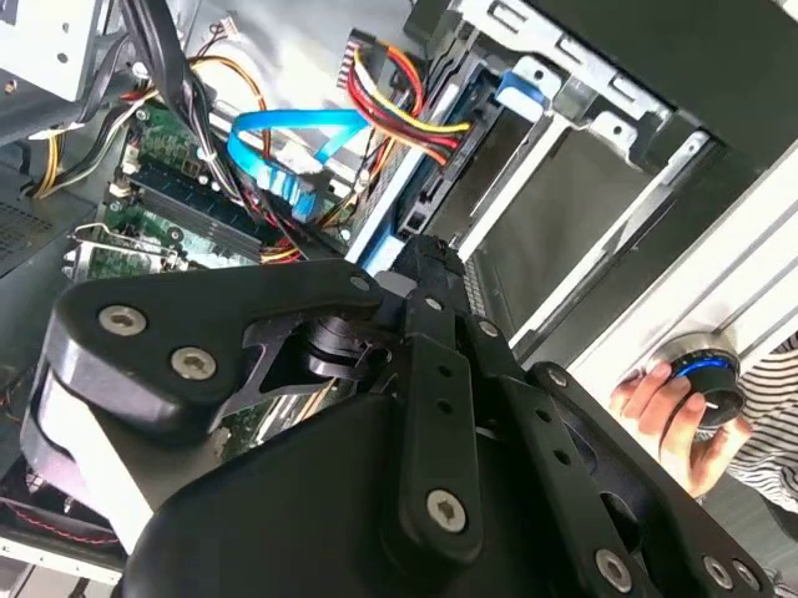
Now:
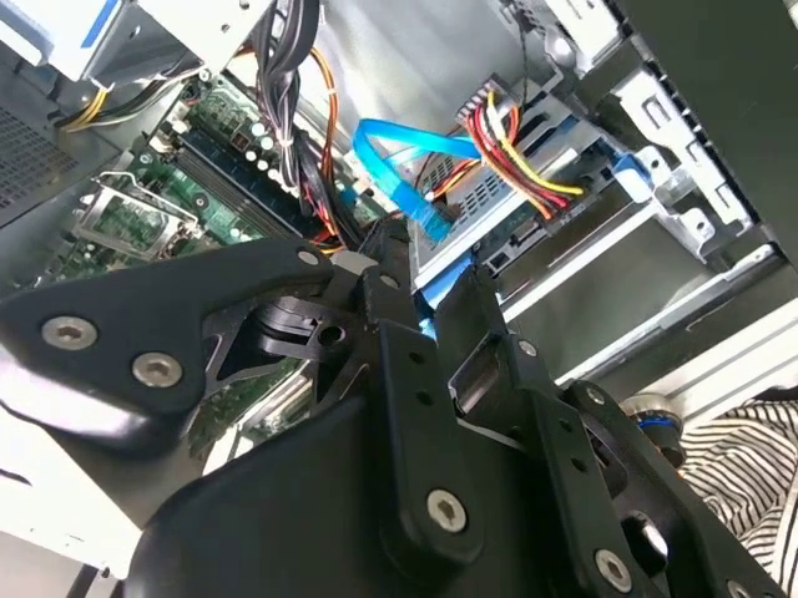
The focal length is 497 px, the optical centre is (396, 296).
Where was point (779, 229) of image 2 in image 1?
[699, 110]
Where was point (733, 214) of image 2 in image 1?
[642, 107]
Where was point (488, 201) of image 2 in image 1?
[399, 163]
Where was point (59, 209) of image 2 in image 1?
[46, 270]
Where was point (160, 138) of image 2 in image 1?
[116, 184]
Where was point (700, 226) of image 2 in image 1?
[617, 130]
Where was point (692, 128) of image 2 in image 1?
[553, 22]
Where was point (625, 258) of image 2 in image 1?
[587, 190]
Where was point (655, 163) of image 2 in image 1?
[538, 74]
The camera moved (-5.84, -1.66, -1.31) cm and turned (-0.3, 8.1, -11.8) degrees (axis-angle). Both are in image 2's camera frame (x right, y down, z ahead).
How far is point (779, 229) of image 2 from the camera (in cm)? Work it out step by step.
In image 1: (699, 110)
Lens distortion: small
With the camera's turn undone = (699, 110) rotated by (0.3, -8.1, 11.8) degrees = (639, 175)
Disparity in x = 639 − 779 = -140 px
Pixels from centre = 639 − 396 = 243 px
Depth = (focal length × move right − pixels from centre × move ahead) ÷ disparity = (497 × (-5.84) − 243 × (-1.31)) ÷ (-140) = (-2902.48 − (-318.33)) ÷ (-140) = -2584.15 ÷ (-140) = 18.5 cm
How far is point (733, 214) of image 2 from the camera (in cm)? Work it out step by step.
In image 1: (642, 107)
Lens distortion: small
With the camera's turn undone = (642, 107) rotated by (0.3, -8.1, 11.8) degrees = (591, 160)
Disparity in x = 591 − 733 = -142 px
Pixels from centre = 591 − 396 = 195 px
Depth = (focal length × move right − pixels from centre × move ahead) ÷ disparity = (497 × (-5.84) − 195 × (-1.31)) ÷ (-142) = (-2902.48 − (-255.45)) ÷ (-142) = -2647.03 ÷ (-142) = 18.6 cm
